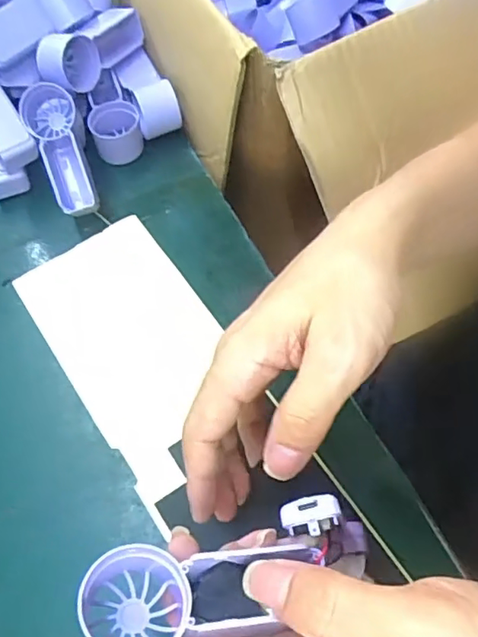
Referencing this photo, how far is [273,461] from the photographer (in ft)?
0.834

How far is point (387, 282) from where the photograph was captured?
0.247m

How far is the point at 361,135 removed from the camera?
0.378 m

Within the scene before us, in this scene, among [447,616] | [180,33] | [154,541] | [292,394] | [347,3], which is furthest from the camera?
[347,3]

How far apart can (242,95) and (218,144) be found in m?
0.049

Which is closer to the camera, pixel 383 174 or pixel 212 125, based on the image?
pixel 383 174

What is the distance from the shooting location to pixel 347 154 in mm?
381

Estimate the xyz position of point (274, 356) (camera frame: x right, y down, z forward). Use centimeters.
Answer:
(1.5, 1.7, 25.1)

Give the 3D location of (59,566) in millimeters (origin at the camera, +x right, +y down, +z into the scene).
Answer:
(-108, 150, 328)

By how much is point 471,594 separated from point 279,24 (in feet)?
1.788

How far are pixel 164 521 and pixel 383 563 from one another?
13.0cm

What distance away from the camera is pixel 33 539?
0.333 metres

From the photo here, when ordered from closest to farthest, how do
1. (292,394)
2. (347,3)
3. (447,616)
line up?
1. (447,616)
2. (292,394)
3. (347,3)

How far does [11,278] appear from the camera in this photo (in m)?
0.421

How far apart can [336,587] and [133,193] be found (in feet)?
1.154

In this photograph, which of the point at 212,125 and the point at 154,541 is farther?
the point at 212,125

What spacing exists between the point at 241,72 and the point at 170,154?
108 millimetres

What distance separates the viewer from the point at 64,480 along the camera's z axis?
35.1cm

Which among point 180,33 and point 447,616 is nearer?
point 447,616

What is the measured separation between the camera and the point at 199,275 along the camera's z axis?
42.0cm

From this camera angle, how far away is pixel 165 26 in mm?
444

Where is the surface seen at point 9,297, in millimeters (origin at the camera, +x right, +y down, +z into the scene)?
(-171, -15, 414)

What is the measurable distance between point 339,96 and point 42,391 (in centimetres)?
27.5
